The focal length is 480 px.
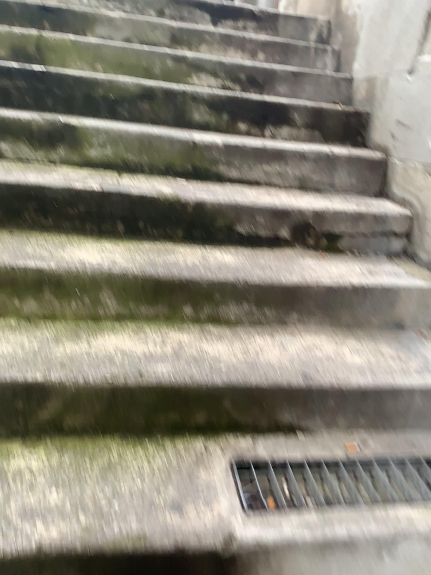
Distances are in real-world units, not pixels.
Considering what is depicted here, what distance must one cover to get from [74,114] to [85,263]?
2.81 ft

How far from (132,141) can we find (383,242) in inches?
39.8

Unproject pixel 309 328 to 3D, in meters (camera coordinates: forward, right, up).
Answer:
(1.42, 0.28, -0.14)

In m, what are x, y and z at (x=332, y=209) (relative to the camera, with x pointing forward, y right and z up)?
(1.70, 0.42, 0.26)

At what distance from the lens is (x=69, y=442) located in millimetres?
1082

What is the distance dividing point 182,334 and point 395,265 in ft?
2.63

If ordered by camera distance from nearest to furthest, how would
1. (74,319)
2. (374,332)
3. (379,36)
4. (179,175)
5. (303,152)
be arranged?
(74,319) → (374,332) → (179,175) → (303,152) → (379,36)

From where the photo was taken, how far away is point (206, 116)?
2.03 metres

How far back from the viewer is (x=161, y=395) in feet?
3.67

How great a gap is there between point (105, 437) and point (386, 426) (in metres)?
0.71

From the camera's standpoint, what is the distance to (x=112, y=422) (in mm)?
1107

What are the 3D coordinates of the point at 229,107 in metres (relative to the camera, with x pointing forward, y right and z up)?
(2.10, 0.06, 0.77)

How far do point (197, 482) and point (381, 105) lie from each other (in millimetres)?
1754

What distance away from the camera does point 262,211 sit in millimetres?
1649

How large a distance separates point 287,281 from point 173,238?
428mm

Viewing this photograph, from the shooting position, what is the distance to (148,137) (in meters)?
1.85

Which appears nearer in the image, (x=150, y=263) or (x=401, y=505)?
(x=401, y=505)

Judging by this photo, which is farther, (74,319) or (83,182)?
(83,182)

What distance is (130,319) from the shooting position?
52.9 inches

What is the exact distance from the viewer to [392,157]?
1879mm

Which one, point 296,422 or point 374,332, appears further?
point 374,332

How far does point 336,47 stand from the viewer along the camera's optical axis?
266 cm

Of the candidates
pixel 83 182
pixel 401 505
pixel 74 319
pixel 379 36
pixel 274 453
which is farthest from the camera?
pixel 379 36
